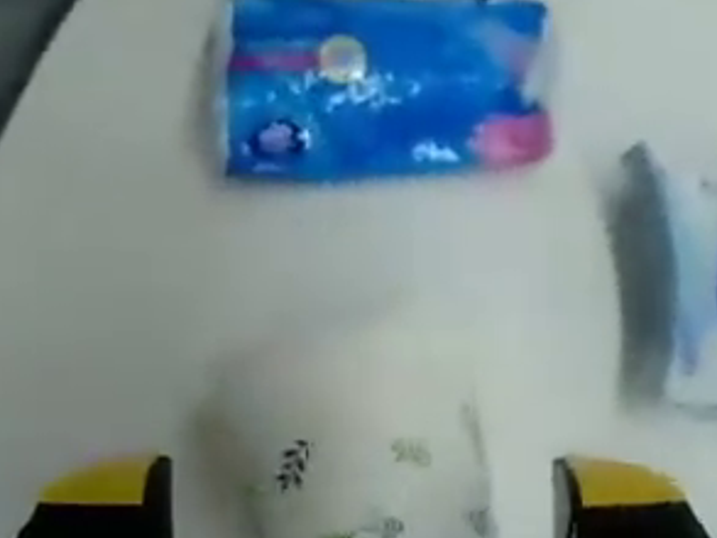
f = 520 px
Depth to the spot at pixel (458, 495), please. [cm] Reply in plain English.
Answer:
The camera is 10.0 cm from the spot at pixel (458, 495).
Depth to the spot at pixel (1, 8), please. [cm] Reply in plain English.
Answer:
The camera is 18.6 cm from the spot at pixel (1, 8).
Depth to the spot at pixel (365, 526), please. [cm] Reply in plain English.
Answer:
The camera is 9.4 cm from the spot at pixel (365, 526).
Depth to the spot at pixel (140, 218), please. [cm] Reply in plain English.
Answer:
The camera is 17.7 cm from the spot at pixel (140, 218).
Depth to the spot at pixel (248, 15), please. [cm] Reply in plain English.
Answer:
The camera is 16.3 cm from the spot at pixel (248, 15).
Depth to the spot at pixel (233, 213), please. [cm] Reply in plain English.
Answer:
The camera is 18.2 cm from the spot at pixel (233, 213).
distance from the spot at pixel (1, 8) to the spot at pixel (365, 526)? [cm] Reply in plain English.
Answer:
They're about 26.6 cm apart.
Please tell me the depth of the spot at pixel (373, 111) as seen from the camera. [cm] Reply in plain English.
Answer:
I'd estimate 18.7 cm.
